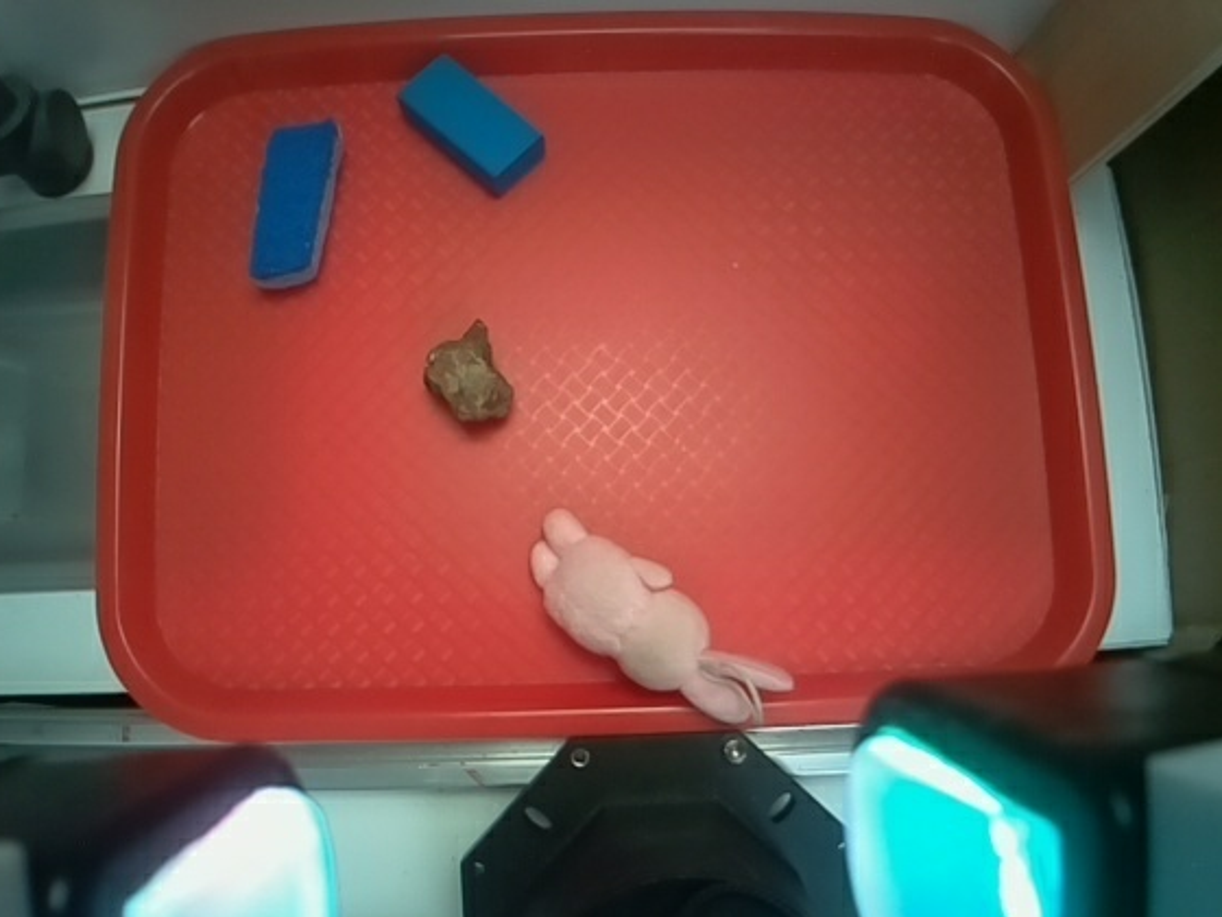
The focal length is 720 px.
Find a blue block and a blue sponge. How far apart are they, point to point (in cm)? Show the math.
Blue block: pixel (474, 123), depth ≈ 29.9 cm
Blue sponge: pixel (297, 199), depth ≈ 29.3 cm
Gap across the image ≈ 8.1 cm
Depth gap = 29.9 − 29.3 = 0.6 cm
Straight-line distance = √(gap across the image² + depth gap²) = √(8.1² + 0.6²) = 8.1 cm
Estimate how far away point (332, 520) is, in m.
0.30
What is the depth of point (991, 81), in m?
0.31
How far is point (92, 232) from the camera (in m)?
0.31
